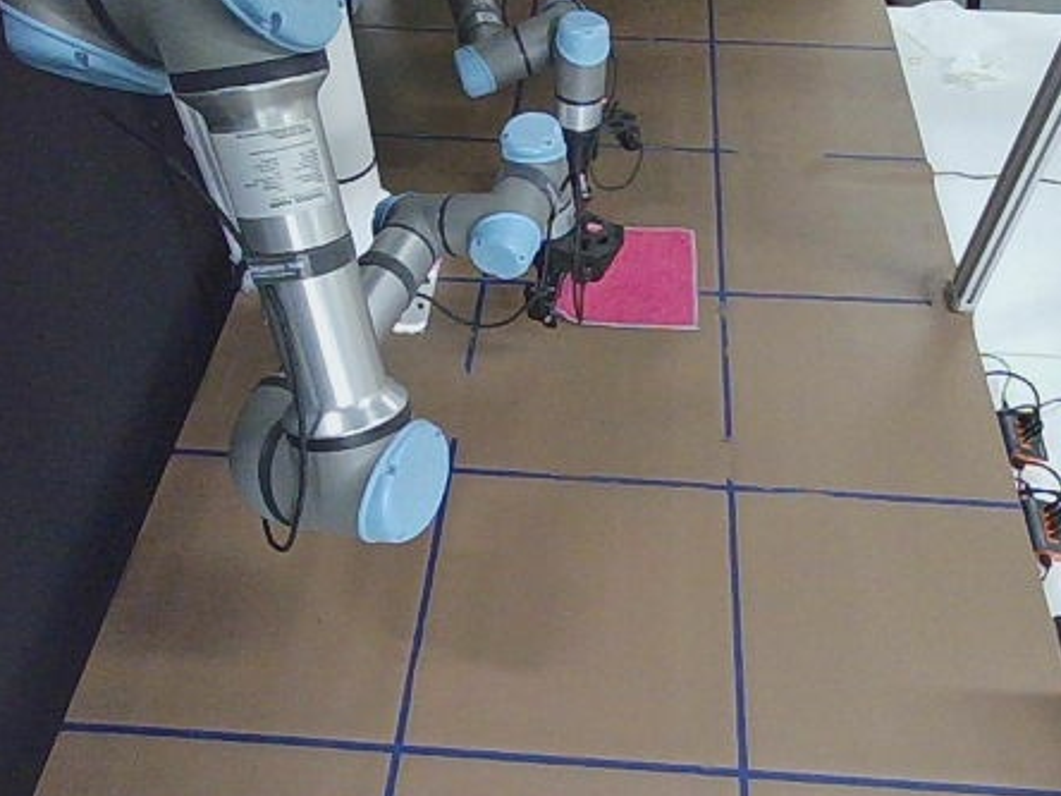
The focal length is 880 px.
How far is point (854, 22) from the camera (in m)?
1.983
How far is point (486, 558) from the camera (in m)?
1.173
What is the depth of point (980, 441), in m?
1.283
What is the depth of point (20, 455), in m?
1.055
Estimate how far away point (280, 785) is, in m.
1.000
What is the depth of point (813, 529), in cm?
119.8
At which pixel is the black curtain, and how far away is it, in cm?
(20, 276), 101.7 cm
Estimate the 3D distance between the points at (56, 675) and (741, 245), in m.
1.256
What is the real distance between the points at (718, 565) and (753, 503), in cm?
11.6
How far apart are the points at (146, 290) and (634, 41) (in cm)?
120.8
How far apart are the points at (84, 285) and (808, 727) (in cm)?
107.7
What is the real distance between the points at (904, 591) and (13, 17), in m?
1.087
